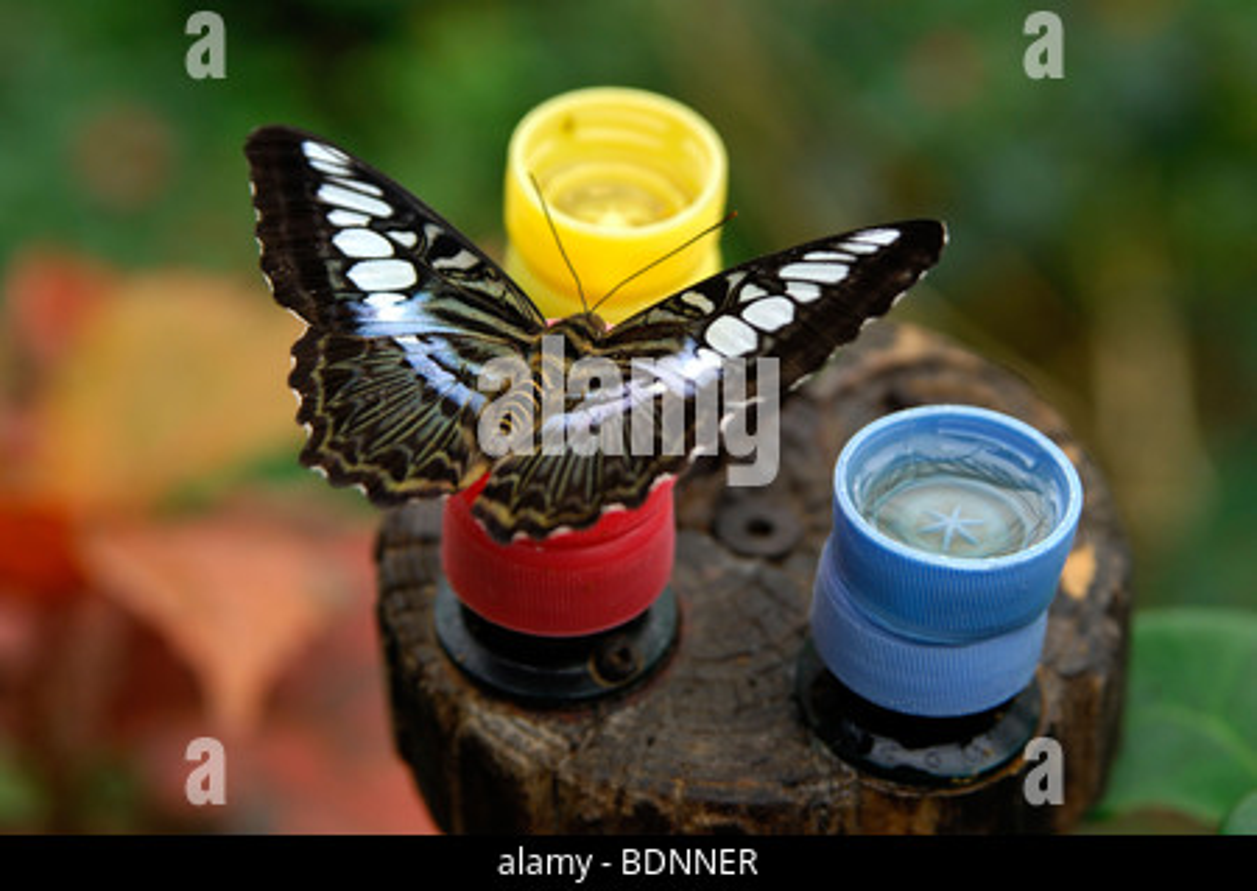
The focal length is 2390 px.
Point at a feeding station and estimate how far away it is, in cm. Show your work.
Location: (724, 582)
Edges: (512, 141), (898, 828)
Size in the image = sqrt((898 - 512)^2 + (828 - 141)^2) = 788 px
True size: about 10.4 cm
Depth = focal length * true size / size in the image = 2390 * 10.4 / 788 = 31.5 cm
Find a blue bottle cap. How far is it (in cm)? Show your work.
Location: (942, 560)
Edges: (898, 710), (987, 411)
Size in the image = sqrt((987 - 898)^2 + (710 - 411)^2) = 312 px
True size: about 3.8 cm
Depth = focal length * true size / size in the image = 2390 * 3.8 / 312 = 29.1 cm
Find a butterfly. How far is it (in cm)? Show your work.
Location: (481, 322)
Edges: (303, 333), (884, 311)
Size in the image = sqrt((884 - 303)^2 + (333 - 311)^2) = 581 px
True size: about 7.5 cm
Depth = focal length * true size / size in the image = 2390 * 7.5 / 581 = 30.9 cm
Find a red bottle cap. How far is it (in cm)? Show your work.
Location: (562, 568)
Edges: (445, 573), (671, 562)
Size in the image = sqrt((671 - 445)^2 + (573 - 562)^2) = 226 px
True size: about 2.9 cm
Depth = focal length * true size / size in the image = 2390 * 2.9 / 226 = 30.7 cm
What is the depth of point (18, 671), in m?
0.387
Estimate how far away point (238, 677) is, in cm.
33.7
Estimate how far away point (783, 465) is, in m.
0.345
